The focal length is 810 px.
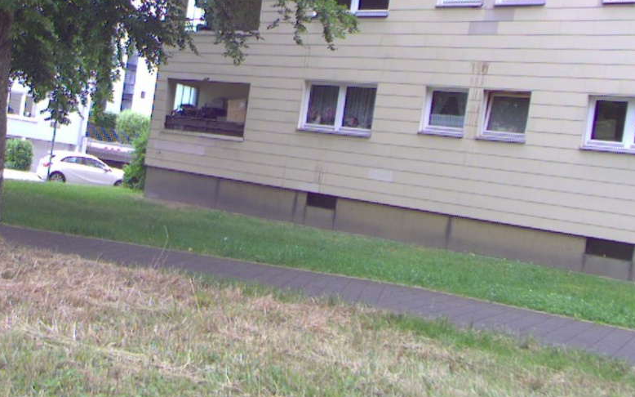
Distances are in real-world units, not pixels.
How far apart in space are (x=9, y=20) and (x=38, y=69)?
1001cm

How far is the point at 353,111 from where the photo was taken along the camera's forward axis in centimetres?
1950

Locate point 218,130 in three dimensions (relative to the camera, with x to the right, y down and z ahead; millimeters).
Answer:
(-2632, -1734, 21134)

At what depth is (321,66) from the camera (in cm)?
1940

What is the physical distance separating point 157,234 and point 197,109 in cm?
1048

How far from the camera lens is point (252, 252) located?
12.0 m

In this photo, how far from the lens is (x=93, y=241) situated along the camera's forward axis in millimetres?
11154

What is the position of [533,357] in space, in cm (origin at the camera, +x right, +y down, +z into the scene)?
(165, 120, 686)

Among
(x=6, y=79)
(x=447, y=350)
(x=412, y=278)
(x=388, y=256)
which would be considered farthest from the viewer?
(x=388, y=256)

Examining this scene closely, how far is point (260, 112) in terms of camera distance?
66.5 ft

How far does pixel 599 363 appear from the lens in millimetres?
7089

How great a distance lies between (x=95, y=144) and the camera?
47.1 m

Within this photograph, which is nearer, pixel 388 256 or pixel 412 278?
pixel 412 278

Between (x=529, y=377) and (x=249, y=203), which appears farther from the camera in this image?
(x=249, y=203)

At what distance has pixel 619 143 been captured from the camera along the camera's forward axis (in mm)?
16237

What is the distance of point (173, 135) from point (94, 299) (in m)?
16.1

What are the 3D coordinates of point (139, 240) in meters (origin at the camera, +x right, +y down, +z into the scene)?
(-2.65, 0.61, 11.78)

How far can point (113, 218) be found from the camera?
49.8 feet

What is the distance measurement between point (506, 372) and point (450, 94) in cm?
1291

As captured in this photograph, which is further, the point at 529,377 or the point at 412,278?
the point at 412,278

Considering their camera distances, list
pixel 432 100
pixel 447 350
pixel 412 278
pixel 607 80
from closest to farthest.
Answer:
pixel 447 350, pixel 412 278, pixel 607 80, pixel 432 100

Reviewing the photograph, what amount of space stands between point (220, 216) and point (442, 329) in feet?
37.6

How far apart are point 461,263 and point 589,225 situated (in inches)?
109
